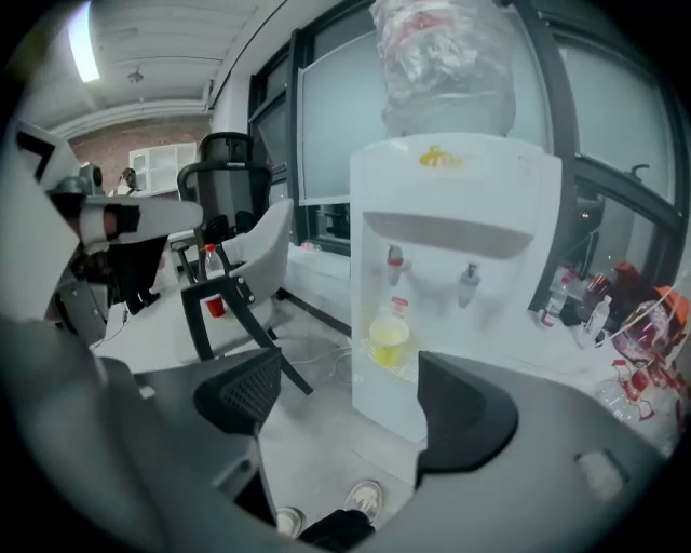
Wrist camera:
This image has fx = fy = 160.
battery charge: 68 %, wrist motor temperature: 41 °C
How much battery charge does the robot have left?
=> 68 %
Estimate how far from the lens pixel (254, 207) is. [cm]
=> 81.5 centimeters
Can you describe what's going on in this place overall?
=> This looks like an indoor office-like space seen through a wide, round lens, with a white machine topped by a large clear bottle standing by the windows. Chairs are off to the left, while bottles and other clutter sit on the right. Someone's shoes are visible on the floor at the bottom.
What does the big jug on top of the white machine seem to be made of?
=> It seems to be made of clear plastic.
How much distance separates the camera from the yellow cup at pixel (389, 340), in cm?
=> 29.1 centimeters
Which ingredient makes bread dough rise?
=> Yeast
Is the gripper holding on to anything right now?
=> No, its two dark jaws are open with nothing between them.
